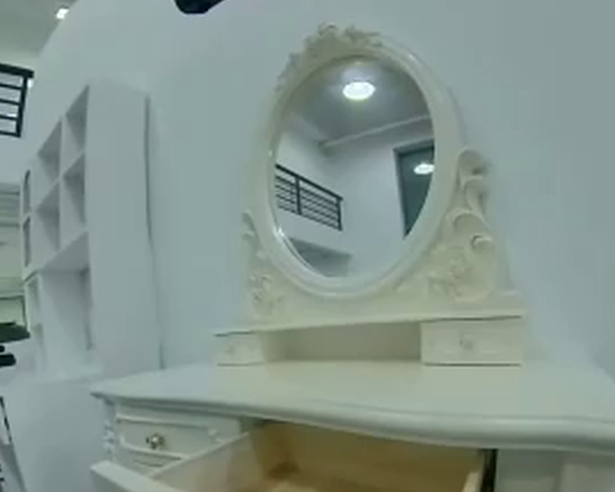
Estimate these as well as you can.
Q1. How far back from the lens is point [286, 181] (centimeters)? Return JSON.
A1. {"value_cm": 101.8}

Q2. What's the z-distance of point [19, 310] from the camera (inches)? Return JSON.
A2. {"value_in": 208.9}

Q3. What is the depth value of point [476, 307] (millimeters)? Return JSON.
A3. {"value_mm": 650}

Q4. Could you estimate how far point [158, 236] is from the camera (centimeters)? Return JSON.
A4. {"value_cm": 131.7}

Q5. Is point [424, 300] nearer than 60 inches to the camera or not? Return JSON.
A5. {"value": true}

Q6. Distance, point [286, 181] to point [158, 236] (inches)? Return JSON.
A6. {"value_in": 23.8}

